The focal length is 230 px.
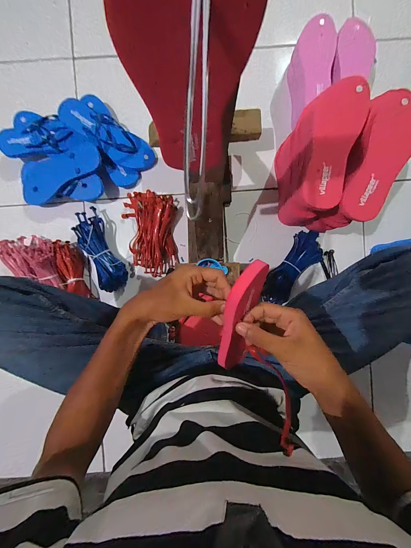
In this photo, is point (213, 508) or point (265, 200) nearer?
point (213, 508)

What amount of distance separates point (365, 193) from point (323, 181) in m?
0.080

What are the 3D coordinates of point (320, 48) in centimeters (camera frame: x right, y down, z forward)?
(27.2, -53.4, 54.7)

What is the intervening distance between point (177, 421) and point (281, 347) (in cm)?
17.2

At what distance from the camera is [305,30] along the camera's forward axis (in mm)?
549

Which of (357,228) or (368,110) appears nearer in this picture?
(368,110)

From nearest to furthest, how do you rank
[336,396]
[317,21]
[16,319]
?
[336,396], [16,319], [317,21]

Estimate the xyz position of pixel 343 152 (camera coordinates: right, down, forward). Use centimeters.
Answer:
(25.9, -22.7, 43.3)

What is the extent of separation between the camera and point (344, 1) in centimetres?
64.5

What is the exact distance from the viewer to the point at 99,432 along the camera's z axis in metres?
0.334

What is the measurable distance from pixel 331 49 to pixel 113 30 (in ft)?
2.161

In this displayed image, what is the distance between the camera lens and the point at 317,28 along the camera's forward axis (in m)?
0.543

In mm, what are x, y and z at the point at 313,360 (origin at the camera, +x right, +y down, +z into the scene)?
(121, 98, 260)

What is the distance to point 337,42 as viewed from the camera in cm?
55.5

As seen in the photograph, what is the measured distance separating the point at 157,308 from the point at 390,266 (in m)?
0.347

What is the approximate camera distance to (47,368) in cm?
36.2

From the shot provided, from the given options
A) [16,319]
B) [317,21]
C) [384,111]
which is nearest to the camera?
[16,319]

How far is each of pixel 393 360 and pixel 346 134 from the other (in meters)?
0.615

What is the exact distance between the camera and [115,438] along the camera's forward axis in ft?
1.712

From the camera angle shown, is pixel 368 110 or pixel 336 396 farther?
pixel 368 110

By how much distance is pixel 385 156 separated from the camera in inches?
16.85

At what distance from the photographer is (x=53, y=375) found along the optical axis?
0.364 m

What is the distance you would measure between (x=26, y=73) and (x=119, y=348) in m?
1.134
